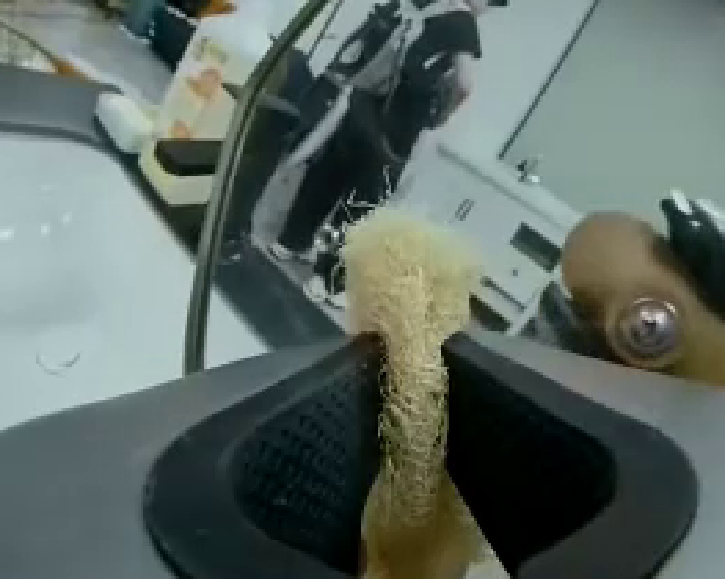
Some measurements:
Between the spot at (x=668, y=307) and the spot at (x=155, y=84), the one that comes first in depth is the spot at (x=668, y=307).
Looking through the camera, the spot at (x=103, y=183) is about 0.5 m away.
From where the picture was taken, the spot at (x=712, y=34) is about 1.9 m away.
